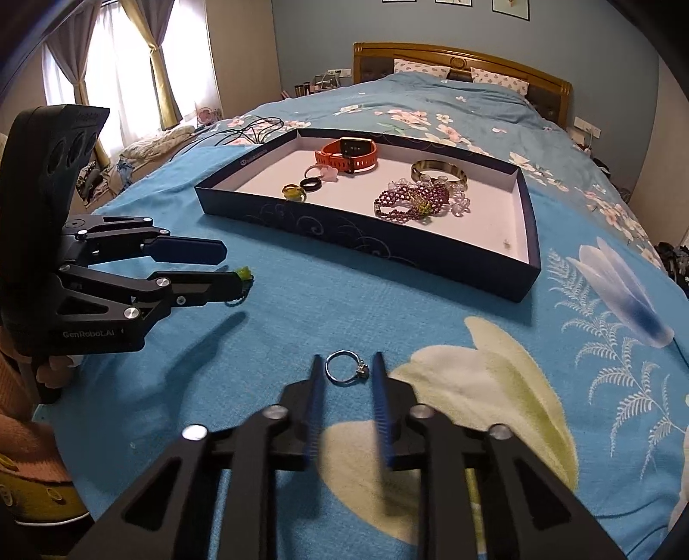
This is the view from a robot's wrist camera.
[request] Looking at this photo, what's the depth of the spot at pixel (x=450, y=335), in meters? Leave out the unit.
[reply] 0.137
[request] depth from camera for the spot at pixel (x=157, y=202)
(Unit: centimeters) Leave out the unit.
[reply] 26.8
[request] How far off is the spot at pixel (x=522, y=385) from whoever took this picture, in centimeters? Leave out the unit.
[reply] 11.2
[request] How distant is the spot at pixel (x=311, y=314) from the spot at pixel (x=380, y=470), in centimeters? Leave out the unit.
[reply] 9.1
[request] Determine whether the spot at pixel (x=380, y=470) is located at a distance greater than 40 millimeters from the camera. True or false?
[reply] True.
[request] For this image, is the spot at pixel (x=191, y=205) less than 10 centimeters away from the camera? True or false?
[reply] False.
